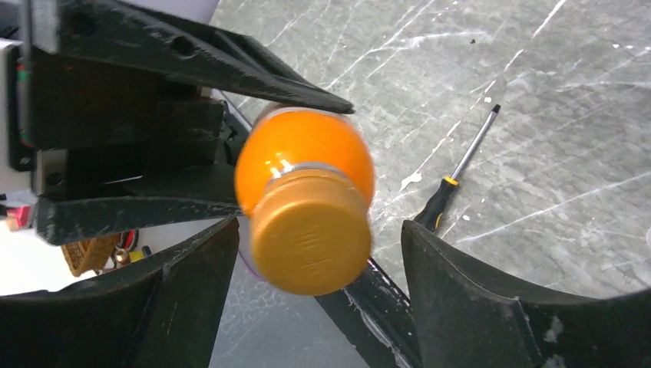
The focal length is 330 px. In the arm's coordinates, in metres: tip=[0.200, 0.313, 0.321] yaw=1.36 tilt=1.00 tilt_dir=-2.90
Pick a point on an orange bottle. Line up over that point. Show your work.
Orange bottle: pixel (304, 168)
Where the gripper would land: (469, 195)
Error right in the picture ≈ 0.012 m, ignoring height (the point only appears left of the landing spot because of the viewpoint)
Error up in the picture ≈ 0.024 m
Picture right, in the arm's axes = (cos(yaw), sin(yaw)) = (cos(1.36), sin(1.36)) = (0.209, 0.978)
Picture up, in the arm's axes = (-sin(yaw), cos(yaw)) = (-0.978, 0.209)
Move = error right · picture right + error up · picture up = 0.012 · (0.209, 0.978) + 0.024 · (-0.978, 0.209) = (-0.021, 0.017) m
Target = tip + move = (0.200, 0.313) + (-0.021, 0.017) = (0.179, 0.330) m
Distance to move = √((-0.021)² + 0.017²) = 0.027 m
Lined up before the move (within 0.02 m)? 0.027 ≥ 0.02, so no
